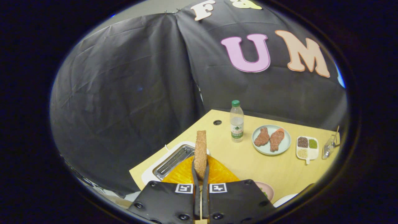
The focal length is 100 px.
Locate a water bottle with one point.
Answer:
(236, 121)

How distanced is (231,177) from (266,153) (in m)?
0.364

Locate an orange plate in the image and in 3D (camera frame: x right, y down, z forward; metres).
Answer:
(186, 172), at (-0.016, 0.069, 0.092)

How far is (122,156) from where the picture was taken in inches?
20.24

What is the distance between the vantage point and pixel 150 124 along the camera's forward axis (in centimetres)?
66.5

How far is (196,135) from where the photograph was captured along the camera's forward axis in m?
0.587

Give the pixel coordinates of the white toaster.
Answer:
(169, 161)

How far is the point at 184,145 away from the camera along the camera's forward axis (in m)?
0.309

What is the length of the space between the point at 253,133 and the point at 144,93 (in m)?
0.707

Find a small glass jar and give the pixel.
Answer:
(328, 149)

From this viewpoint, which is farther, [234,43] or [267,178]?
[234,43]

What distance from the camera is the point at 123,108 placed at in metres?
0.511

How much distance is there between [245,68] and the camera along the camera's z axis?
0.503 meters

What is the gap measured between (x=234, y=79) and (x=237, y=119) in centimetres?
36.5

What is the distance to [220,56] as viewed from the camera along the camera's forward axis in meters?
0.547

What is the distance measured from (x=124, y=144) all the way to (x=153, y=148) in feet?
0.783

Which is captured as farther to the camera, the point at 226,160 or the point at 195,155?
the point at 226,160

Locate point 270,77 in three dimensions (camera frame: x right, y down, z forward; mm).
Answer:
(380, -242, 434)

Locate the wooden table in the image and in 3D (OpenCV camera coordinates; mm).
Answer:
[248, 158], at (198, 206, 358)

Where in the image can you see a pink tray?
[267, 190]

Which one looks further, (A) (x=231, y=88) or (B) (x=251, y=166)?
(A) (x=231, y=88)

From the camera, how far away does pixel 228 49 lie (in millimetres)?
479

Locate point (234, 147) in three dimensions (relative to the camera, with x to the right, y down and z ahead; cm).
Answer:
(15.1, 16.6, 44.4)
